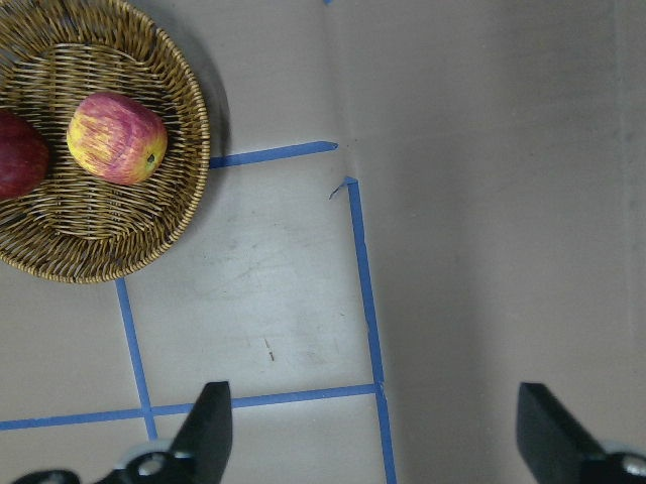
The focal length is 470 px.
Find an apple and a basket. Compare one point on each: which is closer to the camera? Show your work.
Apple: at (117, 138), depth ≈ 36.6 cm
Basket: at (84, 229), depth ≈ 44.9 cm
Comparison: 36.6 < 44.9
Closer: apple
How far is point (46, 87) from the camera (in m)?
0.42
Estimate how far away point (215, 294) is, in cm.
45.1
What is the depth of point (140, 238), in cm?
43.5
